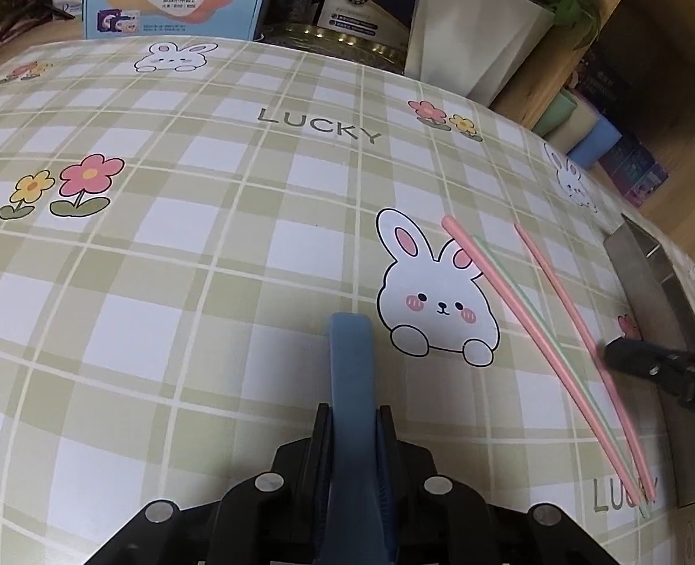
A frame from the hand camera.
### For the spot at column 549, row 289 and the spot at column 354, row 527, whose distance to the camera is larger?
the spot at column 549, row 289

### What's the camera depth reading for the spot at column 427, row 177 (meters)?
about 0.248 m

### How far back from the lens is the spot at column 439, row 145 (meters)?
about 0.288 m

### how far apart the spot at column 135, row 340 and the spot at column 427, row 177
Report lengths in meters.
about 0.211 m

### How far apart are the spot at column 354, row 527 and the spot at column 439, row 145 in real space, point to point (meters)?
about 0.287 m

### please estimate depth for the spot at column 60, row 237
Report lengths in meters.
about 0.134 m

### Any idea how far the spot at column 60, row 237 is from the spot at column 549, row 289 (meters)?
about 0.293 m

